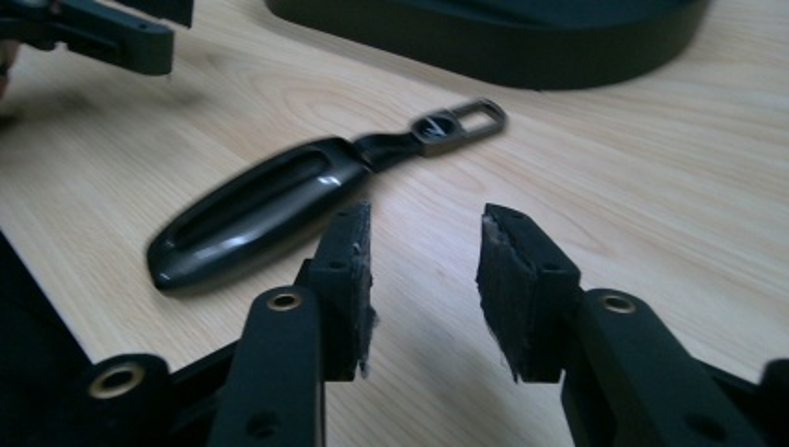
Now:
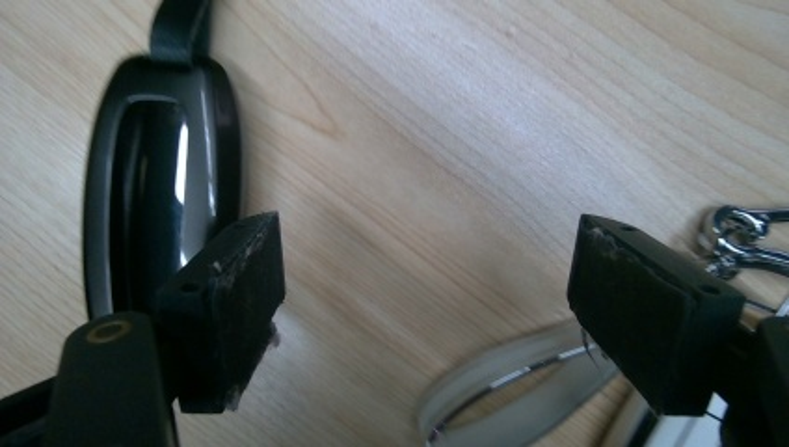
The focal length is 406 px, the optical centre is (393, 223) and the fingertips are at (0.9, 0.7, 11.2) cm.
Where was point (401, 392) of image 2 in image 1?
out of view
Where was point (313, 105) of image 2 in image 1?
[580, 232]
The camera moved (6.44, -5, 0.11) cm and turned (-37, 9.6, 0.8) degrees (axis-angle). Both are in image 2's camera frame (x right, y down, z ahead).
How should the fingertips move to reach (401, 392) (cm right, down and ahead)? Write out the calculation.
Match in image 1: out of view, so can't triangulate
Depth by eye ≈ 11.9 cm
Right of the camera = (x − centre x) × depth / focal length = (401 − 393) × 11.9 / 406 = 0.2 cm
Down from the camera = (y − centre y) × depth / focal length = (392 − 223) × 11.9 / 406 = 5.0 cm
Offset = (right, down, depth) − fingertips = (0.2, 5.0, 11.9) − (0.9, 0.7, 11.2) = (-0.7, 4.3, 0.7) cm
Between the fingers? no
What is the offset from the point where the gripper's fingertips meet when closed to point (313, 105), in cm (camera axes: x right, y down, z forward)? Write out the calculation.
Match in image 1: (580, 232)
Lens distortion: small
Corrected for the turn = (580, 232) rotated by (37, -9.6, -0.8) degrees = (530, -62)
Disparity in x = 530 − 313 = 217 px
Pixels from centre = 530 − 393 = 137 px
Depth = (focal length × move right − pixels from centre × move ahead) / disparity = (406 × 6.44 − 137 × 0.11) / 217 = (2614.64 − 15.07) / 217 = 2599.57 / 217 = 12.0 cm
Right of the camera = (x − centre x) × depth / focal length = (313 − 393) × 12.0 / 406 = -2.4 cm
Down from the camera = (y − centre y) × depth / focal length = (105 − 223) × 12.0 / 406 = -3.5 cm
Offset = (right, down, depth) − fingertips = (-2.4, -3.5, 12.0) − (0.9, 0.7, 11.2) = (-3.3, -4.2, 0.8) cm
Between the fingers? no
